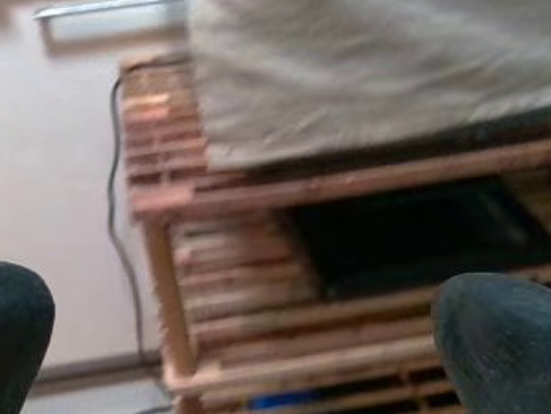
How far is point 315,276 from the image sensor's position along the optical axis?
729mm

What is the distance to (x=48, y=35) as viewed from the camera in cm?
88.6

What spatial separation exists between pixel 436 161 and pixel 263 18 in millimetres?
186

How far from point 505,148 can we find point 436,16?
13.7 cm

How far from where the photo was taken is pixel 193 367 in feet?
2.00

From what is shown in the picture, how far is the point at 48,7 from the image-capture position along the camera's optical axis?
87.1 centimetres

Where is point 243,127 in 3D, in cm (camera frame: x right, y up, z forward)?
(-2.5, 5.8, 48.7)

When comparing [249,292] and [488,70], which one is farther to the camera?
[249,292]

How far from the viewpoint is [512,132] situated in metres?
0.57

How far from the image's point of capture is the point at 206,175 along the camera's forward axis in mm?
537

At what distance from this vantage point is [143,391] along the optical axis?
3.842ft

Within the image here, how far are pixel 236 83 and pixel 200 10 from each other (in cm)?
5.7

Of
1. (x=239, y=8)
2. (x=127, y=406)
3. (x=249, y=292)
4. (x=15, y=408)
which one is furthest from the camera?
(x=127, y=406)

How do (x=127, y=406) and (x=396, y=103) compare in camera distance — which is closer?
(x=396, y=103)

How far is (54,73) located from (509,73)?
63.4 cm

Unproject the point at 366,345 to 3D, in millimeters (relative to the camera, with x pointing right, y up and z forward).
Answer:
(92, -142, 673)

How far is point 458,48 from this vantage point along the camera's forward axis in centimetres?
50.7
